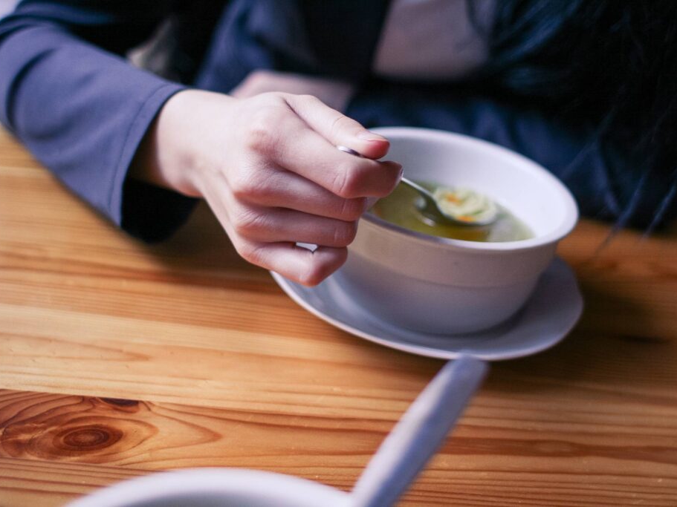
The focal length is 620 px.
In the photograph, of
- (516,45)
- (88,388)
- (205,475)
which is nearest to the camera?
(205,475)

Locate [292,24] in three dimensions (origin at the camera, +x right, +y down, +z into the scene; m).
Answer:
(-0.06, -0.27, 0.74)

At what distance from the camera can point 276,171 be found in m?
0.40

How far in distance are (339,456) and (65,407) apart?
0.53 ft

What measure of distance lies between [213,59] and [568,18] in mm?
486

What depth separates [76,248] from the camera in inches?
19.7

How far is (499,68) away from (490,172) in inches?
10.1

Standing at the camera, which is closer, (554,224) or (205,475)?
(205,475)

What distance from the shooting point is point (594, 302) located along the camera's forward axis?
21.0 inches

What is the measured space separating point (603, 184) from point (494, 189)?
171 millimetres

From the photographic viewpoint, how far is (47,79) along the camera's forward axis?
0.58m

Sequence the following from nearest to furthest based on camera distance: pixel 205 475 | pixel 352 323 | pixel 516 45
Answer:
pixel 205 475
pixel 352 323
pixel 516 45

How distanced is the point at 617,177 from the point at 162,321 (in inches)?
19.3

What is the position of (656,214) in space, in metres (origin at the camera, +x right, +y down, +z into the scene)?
(0.31, -0.04, 0.61)

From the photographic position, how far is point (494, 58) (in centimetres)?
75

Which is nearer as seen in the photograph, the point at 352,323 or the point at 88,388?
the point at 88,388

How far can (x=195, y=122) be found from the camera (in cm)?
47

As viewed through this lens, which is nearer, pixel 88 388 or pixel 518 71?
pixel 88 388

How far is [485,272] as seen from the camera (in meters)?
0.41

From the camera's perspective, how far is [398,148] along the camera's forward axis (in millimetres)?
524

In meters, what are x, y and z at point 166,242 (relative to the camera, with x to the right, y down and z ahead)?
(-0.15, -0.01, 0.53)

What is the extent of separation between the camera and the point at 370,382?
1.36 feet

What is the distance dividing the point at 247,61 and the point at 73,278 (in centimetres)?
49
